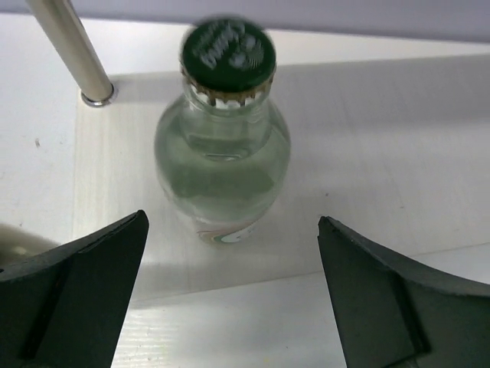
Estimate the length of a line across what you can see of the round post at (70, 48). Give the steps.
True span ~ 2.4 cm
Edges: (59, 55), (88, 38)
Apparent span = sqrt((88 - 59)**2 + (55 - 38)**2) = 34 px
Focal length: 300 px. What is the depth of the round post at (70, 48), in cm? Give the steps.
Distance from the camera = focal length * true span / apparent span = 300 * 2.4 / 34 = 21.2 cm
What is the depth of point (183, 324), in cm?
26.8
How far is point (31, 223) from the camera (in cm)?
28.4
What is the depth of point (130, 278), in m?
0.129
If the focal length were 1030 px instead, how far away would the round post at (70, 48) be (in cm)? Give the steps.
Distance from the camera = focal length * true span / apparent span = 1030 * 2.4 / 34 = 72.7 cm
